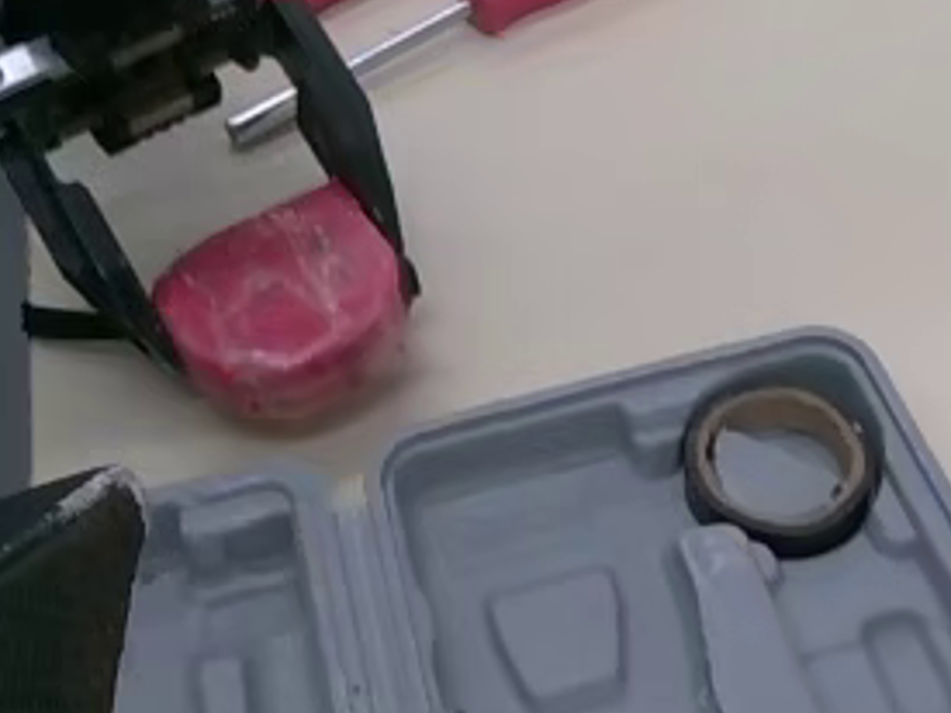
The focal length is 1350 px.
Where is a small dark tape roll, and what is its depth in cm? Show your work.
Position in the image: (793, 410)
Edge pixels: (689, 426), (868, 508)
Span in the image = √((868 − 689)² + (508 − 426)²) = 197 px
True span ≈ 4.3 cm
Distance = focal length × true span / span in the image = 1350 × 4.3 / 197 = 29.5 cm
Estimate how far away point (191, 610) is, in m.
0.297
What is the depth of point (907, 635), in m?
0.269
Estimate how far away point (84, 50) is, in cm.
32.4
